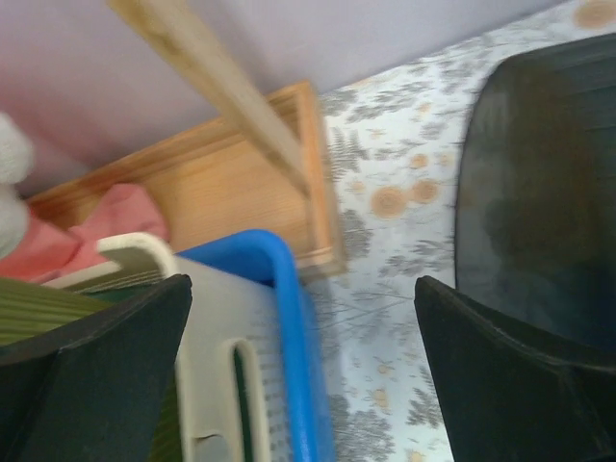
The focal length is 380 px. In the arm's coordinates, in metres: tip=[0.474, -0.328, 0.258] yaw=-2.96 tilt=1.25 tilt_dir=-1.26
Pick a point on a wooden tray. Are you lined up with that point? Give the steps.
Wooden tray: pixel (215, 188)
Going straight down, the gripper lands at: (397, 336)
Offset right in the picture ~ -0.236 m
Offset up in the picture ~ 0.210 m
Picture right, in the arm's axes = (cos(yaw), sin(yaw)) = (cos(-2.96), sin(-2.96)) = (-0.984, -0.181)
Picture up, in the arm's axes = (-sin(yaw), cos(yaw)) = (0.181, -0.984)
Move = offset right * picture right + offset up * picture up = -0.236 * (-0.984, -0.181) + 0.210 * (0.181, -0.984) = (0.270, -0.164) m
Goal = tip + move = (0.474, -0.328) + (0.270, -0.164) = (0.744, -0.492) m
Distance to move = sqrt(0.270**2 + (-0.164)**2) = 0.316 m
Lined up (within 0.02 m)? 0.316 >= 0.02, so no
